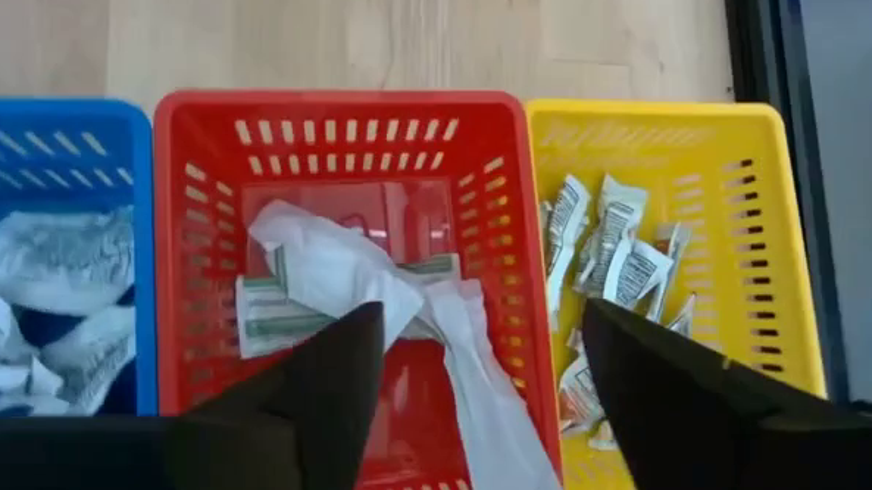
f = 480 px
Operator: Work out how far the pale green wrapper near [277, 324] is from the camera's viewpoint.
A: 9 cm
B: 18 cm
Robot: B
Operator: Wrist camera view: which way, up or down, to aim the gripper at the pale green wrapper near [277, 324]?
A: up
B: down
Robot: B
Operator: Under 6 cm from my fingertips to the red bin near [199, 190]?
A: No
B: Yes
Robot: A
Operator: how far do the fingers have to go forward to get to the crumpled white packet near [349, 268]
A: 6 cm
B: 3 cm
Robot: A
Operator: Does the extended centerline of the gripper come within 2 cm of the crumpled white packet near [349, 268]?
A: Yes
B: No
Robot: B
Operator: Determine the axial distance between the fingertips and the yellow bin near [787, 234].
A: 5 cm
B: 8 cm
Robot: B
